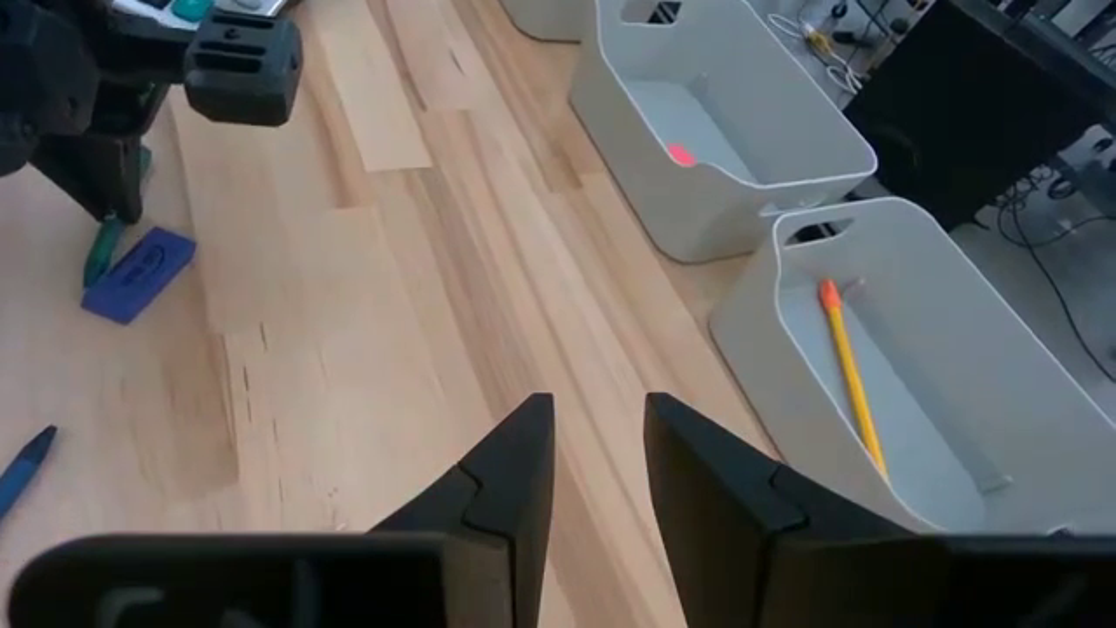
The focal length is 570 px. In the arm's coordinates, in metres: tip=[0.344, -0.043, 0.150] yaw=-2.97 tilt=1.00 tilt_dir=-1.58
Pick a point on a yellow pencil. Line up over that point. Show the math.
Yellow pencil: pixel (827, 290)
Where the gripper would land: (475, 576)
Gap right in the image ≈ 0.225 m
Gap up in the image ≈ 0.191 m
Image right, in the arm's axes = (cos(yaw), sin(yaw)) = (cos(-2.97), sin(-2.97)) = (-0.985, -0.171)
Image up, in the arm's axes = (-sin(yaw), cos(yaw)) = (0.171, -0.985)
Move = gap right · image right + gap up · image up = 0.225 · (-0.985, -0.171) + 0.191 · (0.171, -0.985) = (-0.189, -0.227) m
New position = tip + move = (0.344, -0.043) + (-0.189, -0.227) = (0.155, -0.270) m
Length of the move = √((-0.189)² + (-0.227)²) = 0.295 m
Already lined up (within 0.02 m)? 0.295 ≥ 0.02, so no
